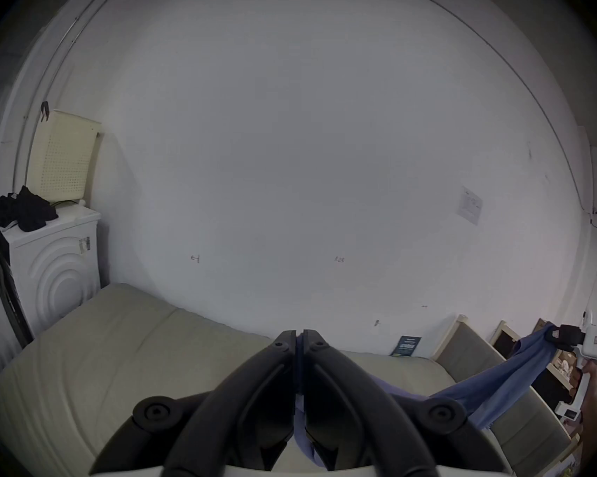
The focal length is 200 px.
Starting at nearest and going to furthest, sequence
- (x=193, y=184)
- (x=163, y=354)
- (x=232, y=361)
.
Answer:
1. (x=163, y=354)
2. (x=232, y=361)
3. (x=193, y=184)

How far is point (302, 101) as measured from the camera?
2.399 feet

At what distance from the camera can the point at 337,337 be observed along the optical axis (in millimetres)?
952

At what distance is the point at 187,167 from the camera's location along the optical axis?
770mm

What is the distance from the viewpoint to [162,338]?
611 mm

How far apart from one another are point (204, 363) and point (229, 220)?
1.947 feet

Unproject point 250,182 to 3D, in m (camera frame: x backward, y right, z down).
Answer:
(-0.795, -0.198, -0.235)

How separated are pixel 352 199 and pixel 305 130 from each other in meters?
0.357

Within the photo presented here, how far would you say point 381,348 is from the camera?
0.987 m

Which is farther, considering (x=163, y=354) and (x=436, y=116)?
(x=436, y=116)

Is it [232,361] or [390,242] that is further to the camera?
[390,242]

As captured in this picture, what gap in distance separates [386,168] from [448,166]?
385 mm

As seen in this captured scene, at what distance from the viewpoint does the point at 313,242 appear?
0.852m

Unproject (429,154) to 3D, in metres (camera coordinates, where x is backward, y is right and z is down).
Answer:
(-0.787, 0.638, -0.419)

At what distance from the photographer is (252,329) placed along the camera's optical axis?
0.919 metres

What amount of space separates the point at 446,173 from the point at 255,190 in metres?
0.949

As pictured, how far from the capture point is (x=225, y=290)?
0.880m

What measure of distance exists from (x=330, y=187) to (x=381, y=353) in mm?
988

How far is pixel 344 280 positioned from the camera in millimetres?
891

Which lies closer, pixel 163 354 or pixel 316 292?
pixel 163 354

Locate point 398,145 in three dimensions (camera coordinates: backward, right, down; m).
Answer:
(-0.778, 0.453, -0.430)

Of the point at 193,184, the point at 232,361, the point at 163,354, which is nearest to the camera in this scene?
the point at 163,354

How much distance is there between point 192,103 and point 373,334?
1.490m
